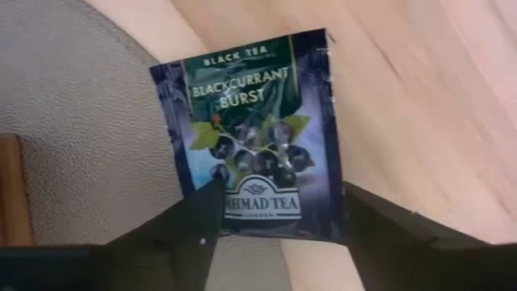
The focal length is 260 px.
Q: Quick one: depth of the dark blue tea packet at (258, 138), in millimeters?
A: 87
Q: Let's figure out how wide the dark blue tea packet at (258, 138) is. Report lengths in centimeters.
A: 6
